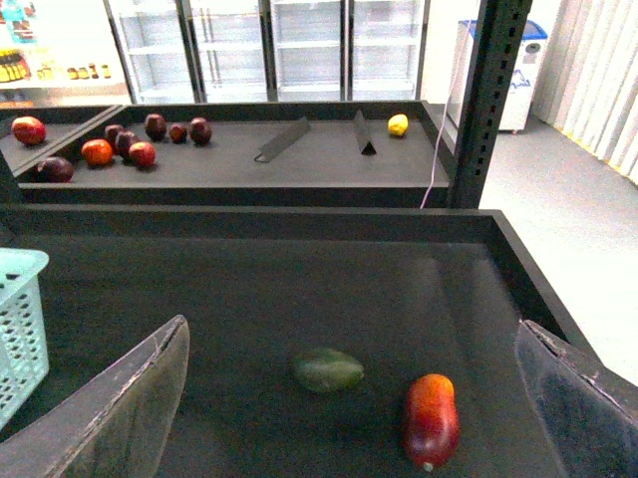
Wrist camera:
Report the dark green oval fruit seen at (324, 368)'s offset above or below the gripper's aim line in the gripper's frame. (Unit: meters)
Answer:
In the wrist camera image, the vertical offset of the dark green oval fruit seen at (324, 368) from the gripper's pointing line is 0.337 m down.
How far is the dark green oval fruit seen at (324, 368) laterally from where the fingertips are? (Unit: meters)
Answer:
Relative to the jaws, the side-to-side position of the dark green oval fruit seen at (324, 368) is 0.002 m left.
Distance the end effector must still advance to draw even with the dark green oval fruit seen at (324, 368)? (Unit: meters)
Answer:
The along-axis distance from the fingertips to the dark green oval fruit seen at (324, 368) works out to 0.296 m.
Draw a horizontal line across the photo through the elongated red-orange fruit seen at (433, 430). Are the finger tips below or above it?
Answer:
The finger tips appear above the elongated red-orange fruit seen at (433, 430) in the photo.
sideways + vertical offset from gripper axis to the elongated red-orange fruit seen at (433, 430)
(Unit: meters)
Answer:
The sideways and vertical offset from the gripper's axis to the elongated red-orange fruit seen at (433, 430) is 0.121 m right and 0.339 m down.
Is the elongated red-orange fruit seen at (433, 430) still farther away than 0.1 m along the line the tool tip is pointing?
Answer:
Yes.
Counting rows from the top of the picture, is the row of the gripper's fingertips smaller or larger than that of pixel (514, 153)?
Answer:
The row number is larger for the gripper's fingertips.
